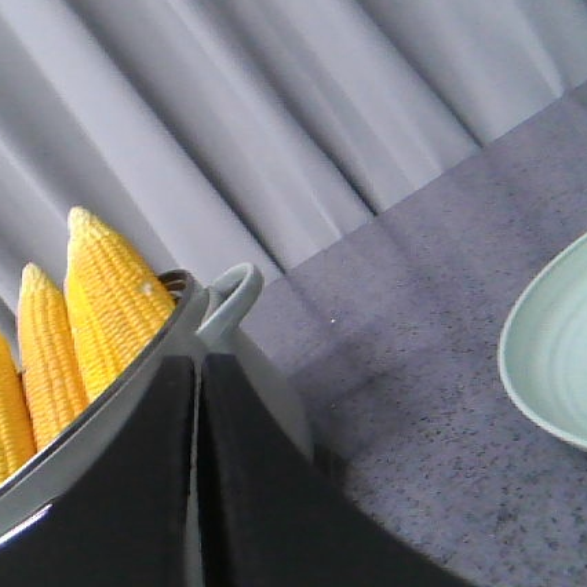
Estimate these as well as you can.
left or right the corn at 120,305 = left
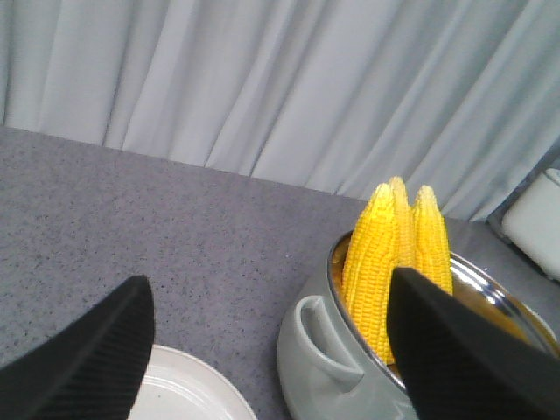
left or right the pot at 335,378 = right
